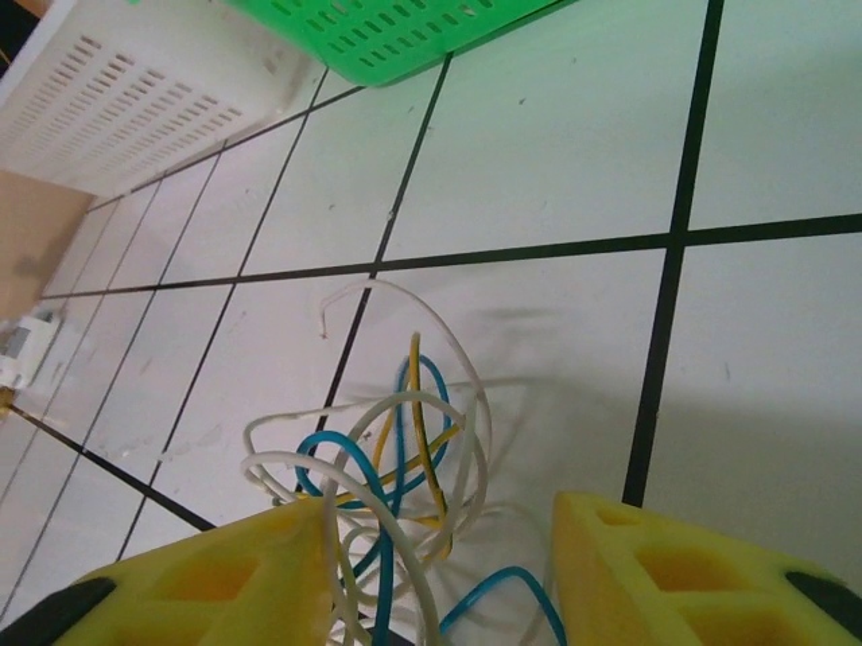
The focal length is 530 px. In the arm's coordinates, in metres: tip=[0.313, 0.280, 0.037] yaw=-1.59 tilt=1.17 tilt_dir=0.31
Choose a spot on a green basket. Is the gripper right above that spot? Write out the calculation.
Green basket: pixel (375, 41)
Where the gripper would land: (520, 549)
Error right in the image: about -0.019 m
Error up in the image: about 0.175 m
Image right, in the arm's axes = (cos(yaw), sin(yaw)) = (cos(-1.59), sin(-1.59)) = (-0.019, -1.000)
Image up, in the arm's axes = (-sin(yaw), cos(yaw)) = (1.000, -0.019)
Move = error right * image right + error up * image up = -0.019 * (-0.019, -1.000) + 0.175 * (1.000, -0.019) = (0.175, 0.016) m
Goal = tip + move = (0.313, 0.280) + (0.175, 0.016) = (0.488, 0.296) m
Length of the move = sqrt(0.175^2 + 0.016^2) = 0.176 m
Lined up (within 0.02 m)? 0.176 >= 0.02, so no
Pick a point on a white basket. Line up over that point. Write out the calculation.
White basket: pixel (117, 90)
Where the gripper would land: (520, 549)
Error right in the image: about -0.166 m
Error up in the image: about 0.236 m
Image right, in the arm's axes = (cos(yaw), sin(yaw)) = (cos(-1.59), sin(-1.59)) = (-0.019, -1.000)
Image up, in the arm's axes = (-sin(yaw), cos(yaw)) = (1.000, -0.019)
Move = error right * image right + error up * image up = -0.166 * (-0.019, -1.000) + 0.236 * (1.000, -0.019) = (0.239, 0.162) m
Goal = tip + move = (0.313, 0.280) + (0.239, 0.162) = (0.552, 0.442) m
Length of the move = sqrt(0.239^2 + 0.162^2) = 0.289 m
Already lined up (within 0.02 m)? 0.289 >= 0.02, so no
